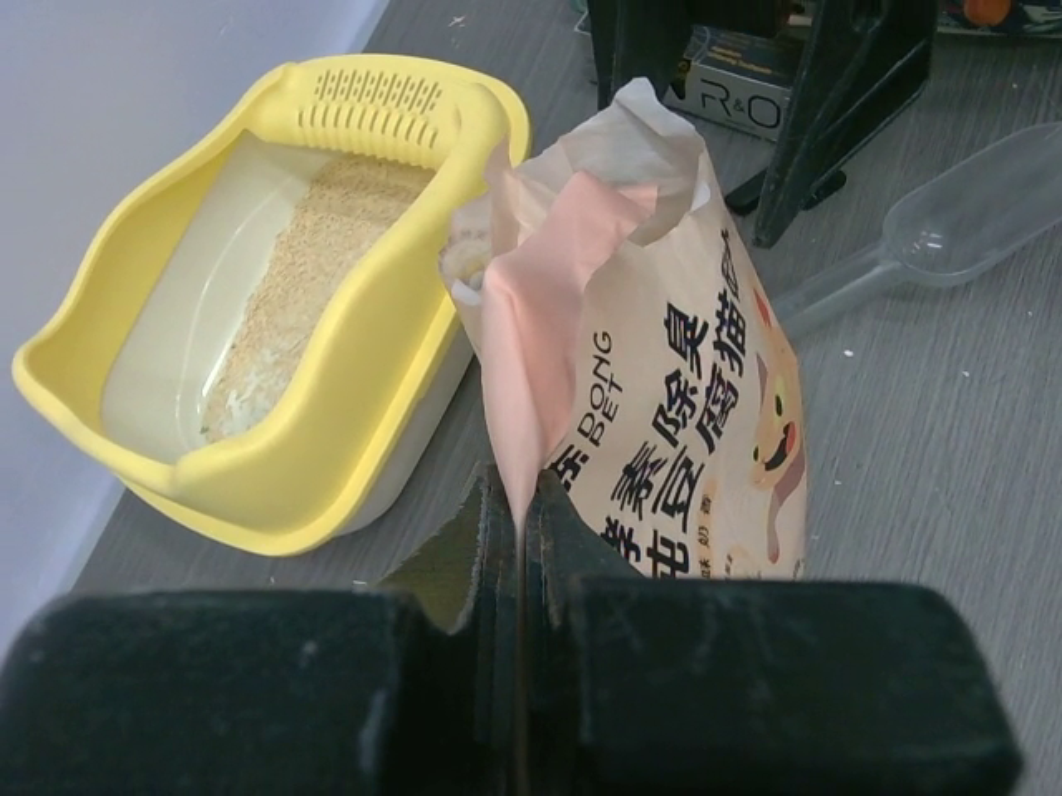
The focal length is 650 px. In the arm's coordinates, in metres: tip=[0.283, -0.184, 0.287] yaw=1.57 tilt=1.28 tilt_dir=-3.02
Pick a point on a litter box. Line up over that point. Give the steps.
Litter box: pixel (332, 398)
Spot straight below the gripper: (692, 590)
Gap right in the image ≈ -0.168 m
Gap up in the image ≈ 0.097 m
Image right, in the arm's axes = (cos(yaw), sin(yaw)) = (cos(1.57), sin(1.57)) = (0.001, 1.000)
Image up, in the arm's axes = (-sin(yaw), cos(yaw)) = (-1.000, 0.001)
Move = gap right × image right + gap up × image up = -0.168 × (0.001, 1.000) + 0.097 × (-1.000, 0.001) = (-0.097, -0.168) m
Target = tip + move = (0.283, -0.184) + (-0.097, -0.168) = (0.186, -0.352) m
Length of the move = √((-0.097)² + (-0.168)²) = 0.194 m
Lined up before moving (within 0.02 m)? 0.194 ≥ 0.02, so no
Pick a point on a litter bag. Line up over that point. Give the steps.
Litter bag: pixel (666, 382)
Spot straight below the gripper: (692, 590)
Gap right in the image ≈ 0.027 m (measured parallel to the ground, though from here the point appears left of the landing spot)
Gap up in the image ≈ 0.043 m
Image right, in the arm's axes = (cos(yaw), sin(yaw)) = (cos(1.57), sin(1.57)) = (0.001, 1.000)
Image up, in the arm's axes = (-sin(yaw), cos(yaw)) = (-1.000, 0.001)
Move = gap right × image right + gap up × image up = 0.027 × (0.001, 1.000) + 0.043 × (-1.000, 0.001) = (-0.043, 0.027) m
Target = tip + move = (0.283, -0.184) + (-0.043, 0.027) = (0.240, -0.157) m
Length of the move = √((-0.043)² + 0.027²) = 0.051 m
Lined up before moving (within 0.02 m)? 0.051 ≥ 0.02, so no
